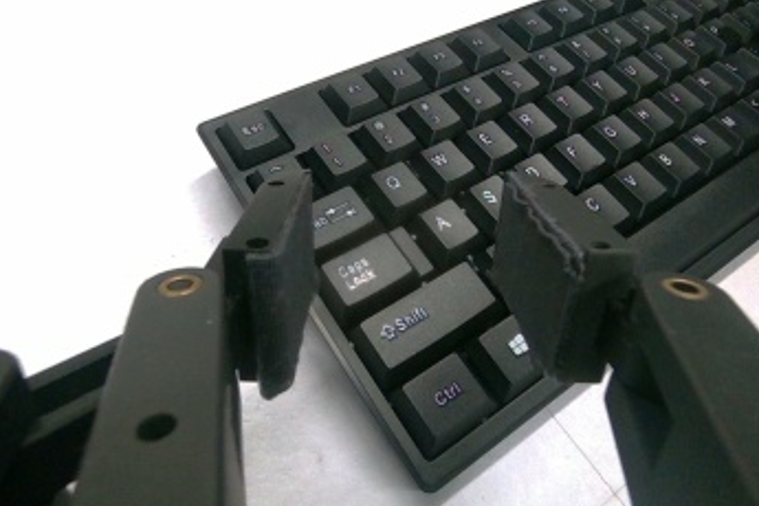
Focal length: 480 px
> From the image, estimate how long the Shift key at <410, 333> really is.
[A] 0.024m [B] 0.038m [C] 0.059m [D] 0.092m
B
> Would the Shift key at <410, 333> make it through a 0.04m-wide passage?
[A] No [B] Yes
B
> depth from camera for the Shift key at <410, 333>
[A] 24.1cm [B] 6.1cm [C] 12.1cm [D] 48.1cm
C
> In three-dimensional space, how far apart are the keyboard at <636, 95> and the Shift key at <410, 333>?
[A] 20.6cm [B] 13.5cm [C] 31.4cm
B
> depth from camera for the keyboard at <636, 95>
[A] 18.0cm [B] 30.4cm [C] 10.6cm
A
